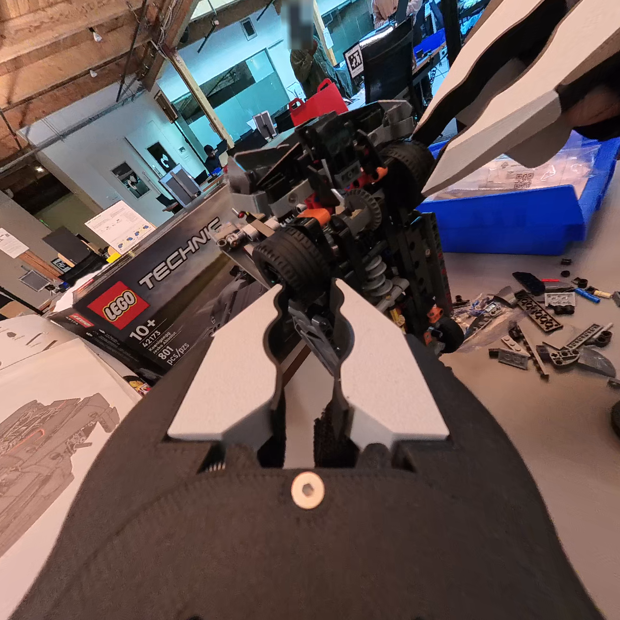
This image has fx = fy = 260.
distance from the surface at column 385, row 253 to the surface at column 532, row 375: 0.217 meters
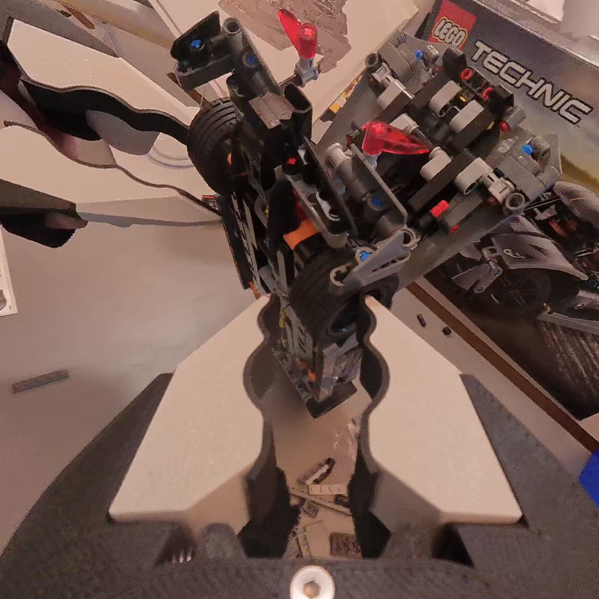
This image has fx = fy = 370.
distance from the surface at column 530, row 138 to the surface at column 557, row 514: 0.159 meters
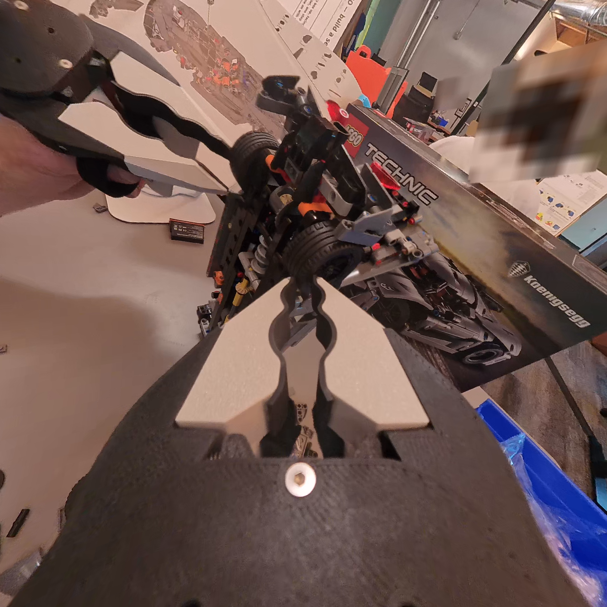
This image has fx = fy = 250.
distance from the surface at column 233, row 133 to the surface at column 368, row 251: 0.295 meters
